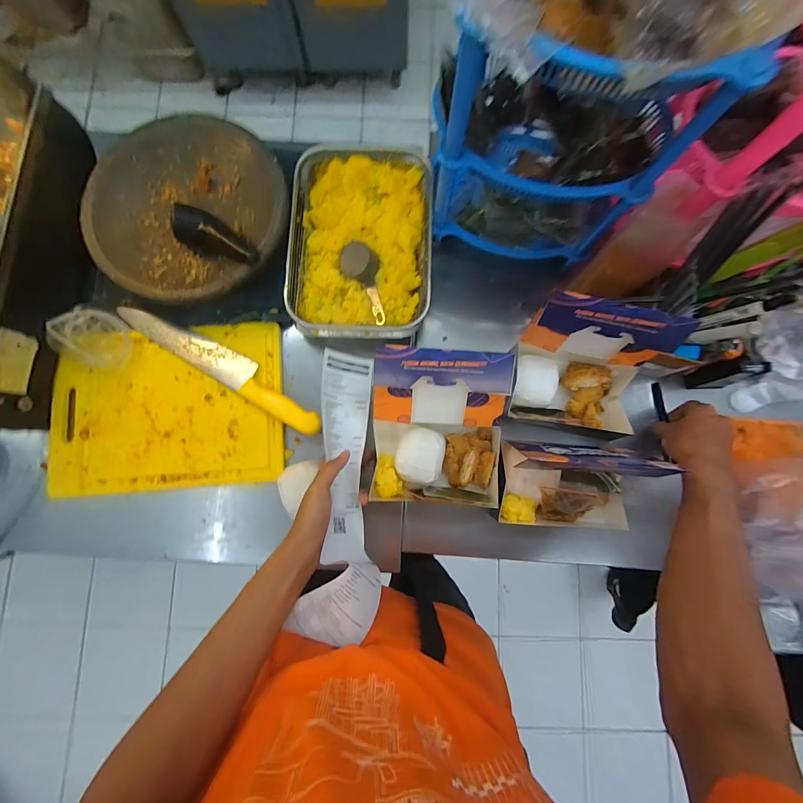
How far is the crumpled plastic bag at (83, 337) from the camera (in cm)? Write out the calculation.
Edge pixels: (45, 324), (132, 349)
Physical size ≈ 13.3 cm
Size in the image = √((132 - 45)² + (349 - 324)²) = 91 px
Focal length ≈ 360 px
Depth = focal length × physical size / size in the image = 360 × 13.3 / 91 = 52.6 cm
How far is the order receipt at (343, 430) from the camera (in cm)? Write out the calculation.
Edge pixels: (369, 358), (328, 644)
Physical size ≈ 37.6 cm
Size in the image = √((369 - 328)² + (644 - 358)²) = 289 px
Depth = focal length × physical size / size in the image = 360 × 37.6 / 289 = 46.8 cm
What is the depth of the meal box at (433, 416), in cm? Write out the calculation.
Edge pixels: (439, 349), (439, 501)
Physical size ≈ 21.1 cm
Size in the image = 501 - 349 = 152 px
Depth = focal length × physical size / size in the image = 360 × 21.1 / 152 = 50.0 cm
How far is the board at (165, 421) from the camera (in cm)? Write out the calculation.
Edge pixels: (50, 408), (282, 389)
Physical size ≈ 35.8 cm
Size in the image = √((282 - 50)² + (408 - 389)²) = 233 px
Depth = focal length × physical size / size in the image = 360 × 35.8 / 233 = 55.3 cm
